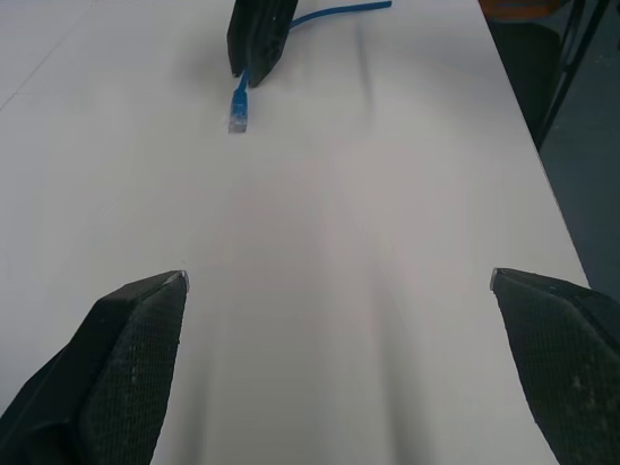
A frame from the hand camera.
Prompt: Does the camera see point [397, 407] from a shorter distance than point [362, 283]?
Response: Yes

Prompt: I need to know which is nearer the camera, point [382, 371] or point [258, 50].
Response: Point [382, 371]

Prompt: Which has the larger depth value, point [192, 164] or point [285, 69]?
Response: Point [285, 69]

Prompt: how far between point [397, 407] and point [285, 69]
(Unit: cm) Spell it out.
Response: Twenty-eight centimetres

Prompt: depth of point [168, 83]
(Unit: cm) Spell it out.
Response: Thirty-seven centimetres

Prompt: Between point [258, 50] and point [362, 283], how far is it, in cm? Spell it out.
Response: Twenty-one centimetres

